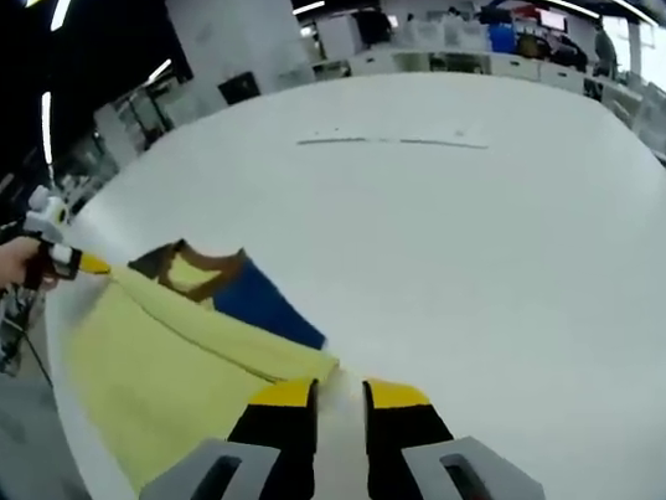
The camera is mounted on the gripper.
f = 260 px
Q: i need the depth for the yellow garment near (159, 357)
I need it in cm. Don't use digits.
A: Seventeen centimetres
Q: Which is closer to where the photo was taken from, the white table near (506, 278) or point (341, 453)?
A: Point (341, 453)
Q: distance camera point (222, 161)
I need it in cm. Don't use digits.
A: Forty-eight centimetres
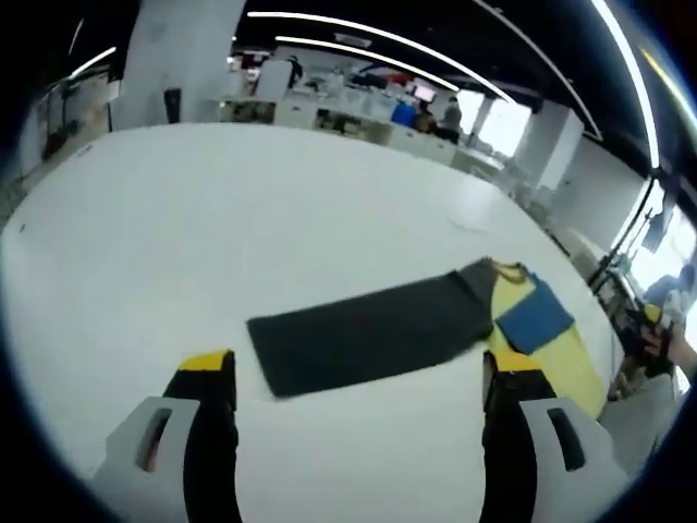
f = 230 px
Q: i need the depth for the dark grey sleeve near (370, 333)
I need it in cm. Don't use digits.
A: Twenty-four centimetres
Q: Which is closer to where the photo was taken from, the white table near (218, 218) or point (393, 323)?
A: Point (393, 323)
Q: distance camera the blue sleeve near (534, 316)
I need it in cm. Don't use digits.
A: Thirty-four centimetres
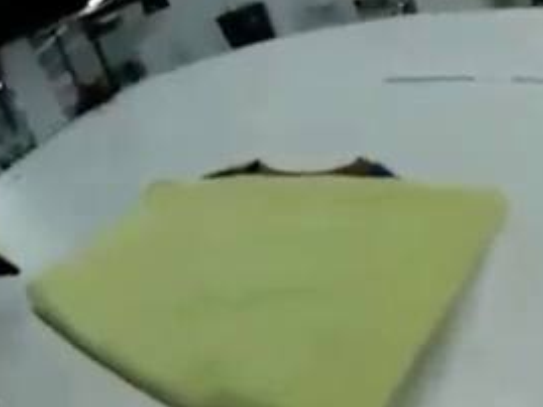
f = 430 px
Q: i need the depth for point (289, 353)
I need it in cm. Don't use digits.
A: Nineteen centimetres
Q: Which is closer to where the photo was taken from, point (293, 305) or point (67, 99)?
A: Point (293, 305)
Q: distance camera point (523, 287)
I need it in cm. Don't use digits.
A: Eighteen centimetres
